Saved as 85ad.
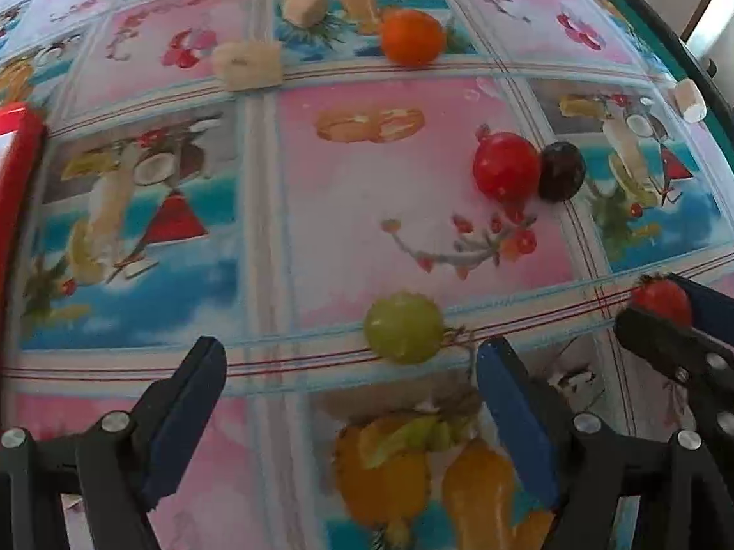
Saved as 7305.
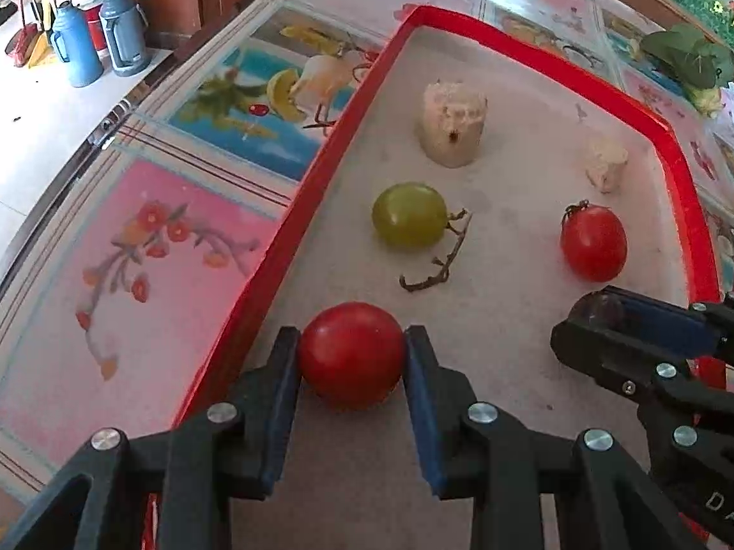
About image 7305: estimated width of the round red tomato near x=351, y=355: 3 centimetres
